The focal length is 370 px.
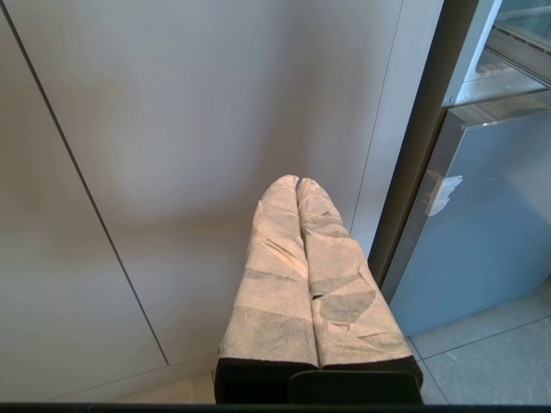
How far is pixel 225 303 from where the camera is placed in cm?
86.2

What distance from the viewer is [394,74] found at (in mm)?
578

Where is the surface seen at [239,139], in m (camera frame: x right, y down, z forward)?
(-0.056, -0.101, 0.562)

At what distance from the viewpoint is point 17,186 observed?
1.609ft

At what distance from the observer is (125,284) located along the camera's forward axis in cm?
70.1

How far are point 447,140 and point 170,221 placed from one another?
18.91 inches

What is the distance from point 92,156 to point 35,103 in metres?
0.094

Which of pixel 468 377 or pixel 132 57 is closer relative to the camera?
pixel 132 57

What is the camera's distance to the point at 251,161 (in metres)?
0.599

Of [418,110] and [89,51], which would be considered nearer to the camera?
[89,51]

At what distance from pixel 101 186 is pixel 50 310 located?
31.0cm

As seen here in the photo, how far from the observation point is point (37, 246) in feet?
1.867

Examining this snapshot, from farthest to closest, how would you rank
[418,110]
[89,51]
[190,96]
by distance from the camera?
[418,110] → [190,96] → [89,51]

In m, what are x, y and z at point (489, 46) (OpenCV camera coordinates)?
(0.341, -0.257, 0.618)

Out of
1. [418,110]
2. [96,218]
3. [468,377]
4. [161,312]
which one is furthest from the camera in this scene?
[468,377]

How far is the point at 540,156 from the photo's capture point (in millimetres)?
710

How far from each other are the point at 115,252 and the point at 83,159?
7.76 inches

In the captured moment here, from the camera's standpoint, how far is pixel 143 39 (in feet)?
1.389

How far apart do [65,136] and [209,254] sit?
1.126 feet

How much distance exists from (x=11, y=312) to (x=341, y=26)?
2.339ft

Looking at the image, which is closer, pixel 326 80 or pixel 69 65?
pixel 69 65

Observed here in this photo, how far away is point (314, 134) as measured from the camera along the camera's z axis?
1.986ft

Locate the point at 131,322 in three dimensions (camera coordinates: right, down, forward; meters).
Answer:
(-0.311, 0.249, 0.796)
